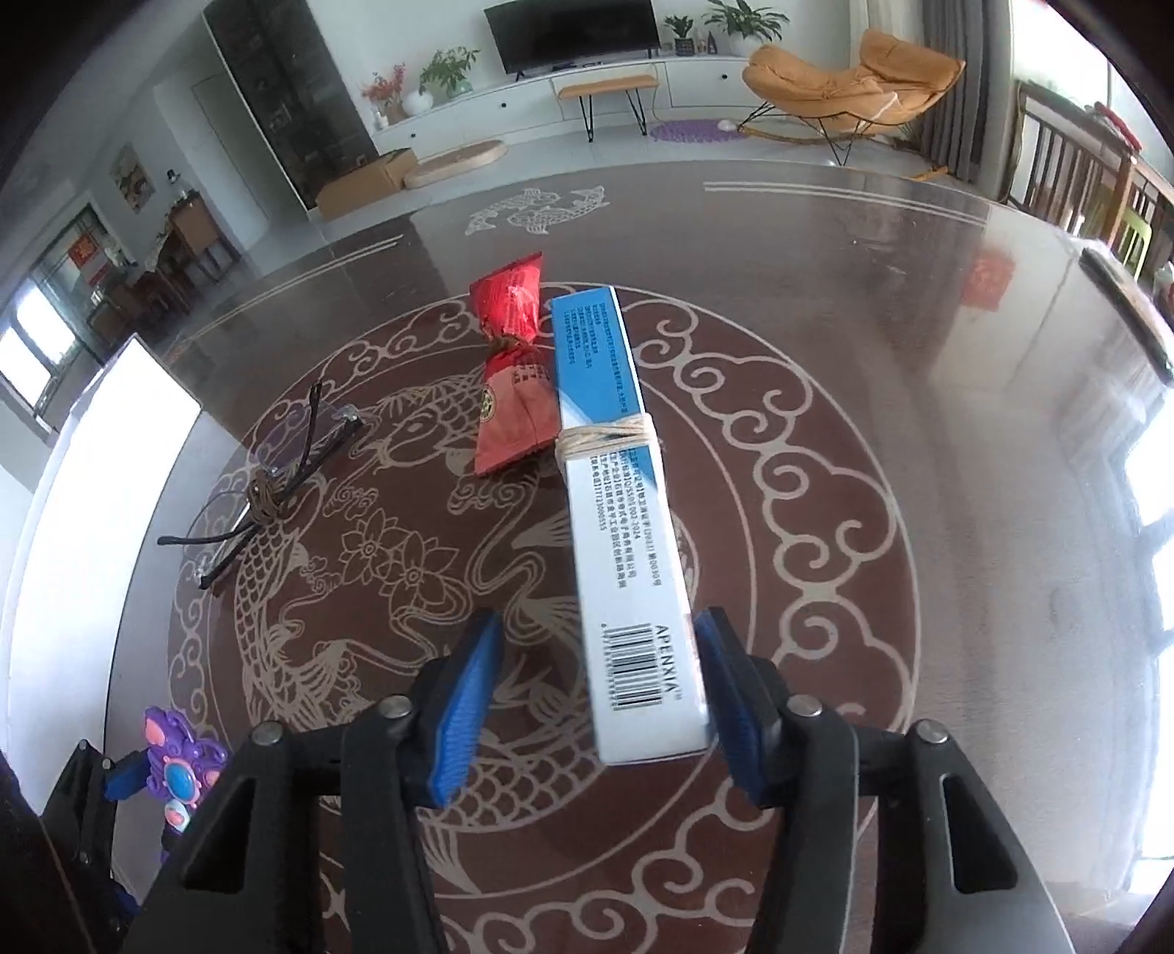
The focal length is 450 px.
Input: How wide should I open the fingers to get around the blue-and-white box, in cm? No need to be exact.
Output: 2
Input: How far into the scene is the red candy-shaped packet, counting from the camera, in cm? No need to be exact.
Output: 15
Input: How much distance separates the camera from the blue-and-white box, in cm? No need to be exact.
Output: 10
